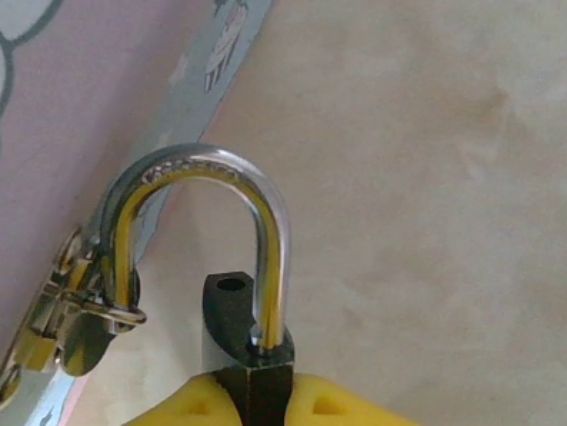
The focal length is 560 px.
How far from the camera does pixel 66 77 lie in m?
0.051

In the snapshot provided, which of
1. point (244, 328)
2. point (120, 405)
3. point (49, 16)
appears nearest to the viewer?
point (49, 16)

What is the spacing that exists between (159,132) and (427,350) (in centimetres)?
8.3

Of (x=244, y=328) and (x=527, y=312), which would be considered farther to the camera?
(x=527, y=312)

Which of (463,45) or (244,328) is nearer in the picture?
(244,328)

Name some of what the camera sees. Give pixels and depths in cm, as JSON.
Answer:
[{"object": "padlock", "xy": [236, 309], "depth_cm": 9.1}, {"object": "small metal hasp", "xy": [69, 323], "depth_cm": 7.1}]

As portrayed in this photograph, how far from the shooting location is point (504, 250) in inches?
5.18

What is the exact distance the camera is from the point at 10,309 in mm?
52

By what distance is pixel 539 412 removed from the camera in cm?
12.9

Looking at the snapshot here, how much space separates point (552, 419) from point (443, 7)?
0.098 meters

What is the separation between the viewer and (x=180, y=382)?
0.407ft

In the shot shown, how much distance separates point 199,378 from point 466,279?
0.229ft

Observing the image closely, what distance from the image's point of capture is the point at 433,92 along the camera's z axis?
0.133 meters

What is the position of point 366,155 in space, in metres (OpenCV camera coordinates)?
(0.019, -0.013, 0.131)

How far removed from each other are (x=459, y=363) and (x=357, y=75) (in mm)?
70

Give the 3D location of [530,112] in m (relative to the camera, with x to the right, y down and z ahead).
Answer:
(0.058, -0.024, 0.135)

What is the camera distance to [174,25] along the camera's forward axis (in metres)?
0.059

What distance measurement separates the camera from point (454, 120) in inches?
5.24
